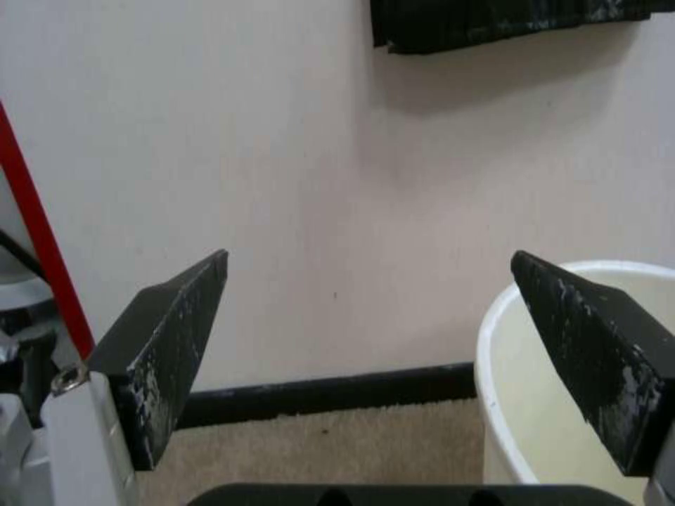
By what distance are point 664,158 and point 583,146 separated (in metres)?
0.109

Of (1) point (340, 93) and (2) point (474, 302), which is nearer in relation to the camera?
(1) point (340, 93)

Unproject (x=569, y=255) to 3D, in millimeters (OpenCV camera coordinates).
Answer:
(327, 1, 478)

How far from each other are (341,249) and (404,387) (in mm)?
213

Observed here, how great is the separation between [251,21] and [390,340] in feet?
1.221

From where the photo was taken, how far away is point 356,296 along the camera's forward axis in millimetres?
494

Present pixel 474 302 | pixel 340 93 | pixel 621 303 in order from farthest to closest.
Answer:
pixel 474 302 > pixel 340 93 > pixel 621 303

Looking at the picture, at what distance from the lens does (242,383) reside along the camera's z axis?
1.812ft

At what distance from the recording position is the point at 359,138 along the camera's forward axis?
41.2 cm

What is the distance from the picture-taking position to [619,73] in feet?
1.291

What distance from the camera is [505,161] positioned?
0.428 metres

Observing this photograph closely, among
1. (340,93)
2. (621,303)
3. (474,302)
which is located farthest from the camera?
(474,302)

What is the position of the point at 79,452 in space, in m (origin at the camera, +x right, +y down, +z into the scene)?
(-0.046, 0.026, 0.060)

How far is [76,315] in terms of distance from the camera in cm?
55.4

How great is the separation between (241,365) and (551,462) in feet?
1.369

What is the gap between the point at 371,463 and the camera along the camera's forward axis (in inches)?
19.28

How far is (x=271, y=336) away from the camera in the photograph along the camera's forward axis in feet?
1.698

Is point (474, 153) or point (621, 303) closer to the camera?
point (621, 303)

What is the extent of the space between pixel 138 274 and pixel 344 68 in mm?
351

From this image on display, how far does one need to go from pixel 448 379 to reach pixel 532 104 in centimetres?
32.5

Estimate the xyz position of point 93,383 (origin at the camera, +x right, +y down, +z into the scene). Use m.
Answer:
(-0.049, 0.019, 0.068)

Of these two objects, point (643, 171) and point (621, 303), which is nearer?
point (621, 303)

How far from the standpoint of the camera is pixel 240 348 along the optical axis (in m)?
0.526
